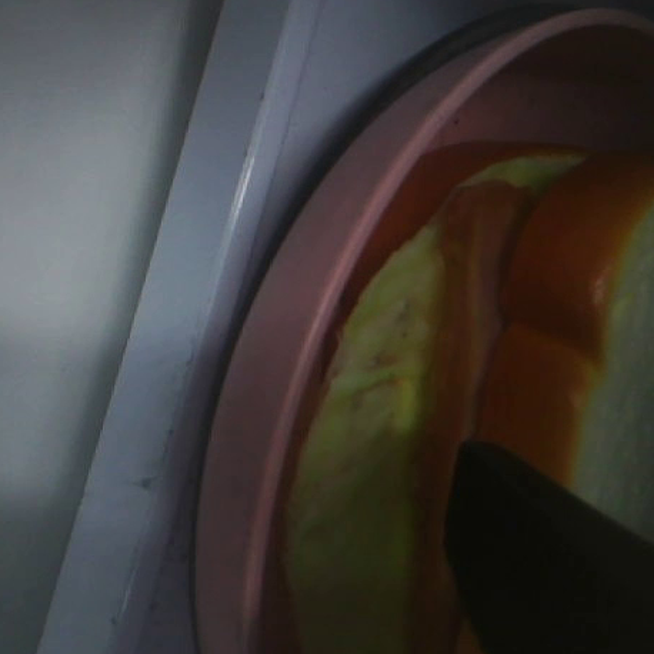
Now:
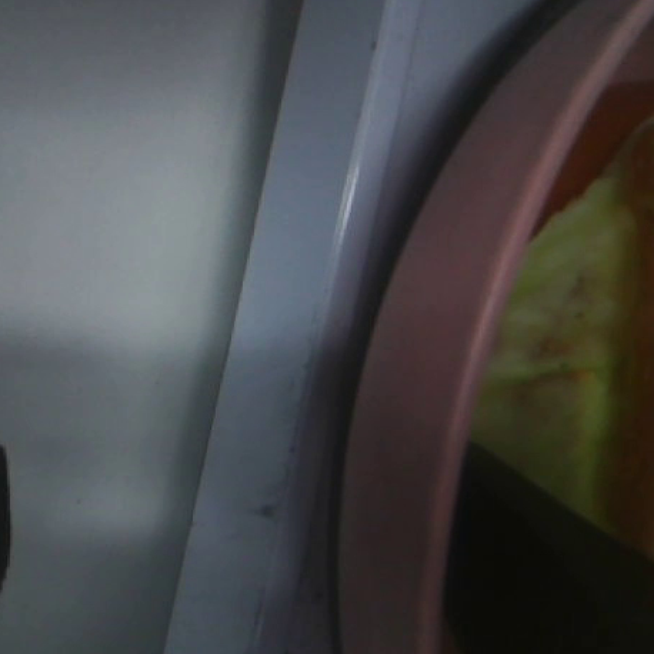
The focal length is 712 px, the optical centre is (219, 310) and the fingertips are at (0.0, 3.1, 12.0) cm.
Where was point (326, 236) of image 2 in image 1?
[212, 254]
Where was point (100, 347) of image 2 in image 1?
[13, 336]
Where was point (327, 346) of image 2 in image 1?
[206, 347]
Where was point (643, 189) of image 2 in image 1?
[451, 238]
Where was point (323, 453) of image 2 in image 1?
[195, 430]
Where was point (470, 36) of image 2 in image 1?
[343, 92]
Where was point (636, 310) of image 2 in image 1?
[439, 332]
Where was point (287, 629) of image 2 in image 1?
[156, 575]
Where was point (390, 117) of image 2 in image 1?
[271, 159]
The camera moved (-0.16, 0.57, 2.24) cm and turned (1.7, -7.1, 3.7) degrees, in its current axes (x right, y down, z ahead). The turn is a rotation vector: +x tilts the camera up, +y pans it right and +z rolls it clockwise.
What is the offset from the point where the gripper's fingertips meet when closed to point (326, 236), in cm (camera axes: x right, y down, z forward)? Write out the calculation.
In image 1: (212, 254)
Lens distortion: small
Without the rotation = (212, 254) rotated by (-1.7, 7.1, -3.7) degrees = (298, 273)
Parallax in y = 273 - 236 = 37 px
Pixels from centre = 273 - 310 = -37 px
Depth = (focal length × move down - pixels from centre × move ahead) / parallax = (712 × 0.57 - (-37) × 2.24) / 37 = (405.84 - (-82.88)) / 37 = 488.72 / 37 = 13.2 cm
Right of the camera = (x - centre x) × depth / focal length = (326 - 219) × 13.2 / 712 = 2.0 cm
Down from the camera = (y - centre y) × depth / focal length = (236 - 310) × 13.2 / 712 = -1.4 cm
Offset = (right, down, depth) - fingertips = (2.0, -1.4, 13.2) - (0.0, 3.1, 12.0) = (2.0, -4.5, 1.2) cm
Between the fingers? no
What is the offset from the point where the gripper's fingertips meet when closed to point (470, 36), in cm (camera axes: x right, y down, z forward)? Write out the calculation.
In image 1: (343, 92)
Lens distortion: small
Without the rotation = (343, 92) rotated by (-1.7, 7.1, -3.7) degrees = (421, 98)
Parallax in y = 98 - 36 = 62 px
Pixels from centre = 98 - 310 = -212 px
Depth = (focal length × move down - pixels from centre × move ahead) / parallax = (712 × 0.57 - (-212) × 2.24) / 62 = (405.84 - (-474.88)) / 62 = 880.72 / 62 = 14.2 cm
Right of the camera = (x - centre x) × depth / focal length = (470 - 219) × 14.2 / 712 = 5.0 cm
Down from the camera = (y - centre y) × depth / focal length = (36 - 310) × 14.2 / 712 = -5.5 cm
Offset = (right, down, depth) - fingertips = (5.0, -5.5, 14.2) - (0.0, 3.1, 12.0) = (5.0, -8.6, 2.2) cm
Between the fingers? no
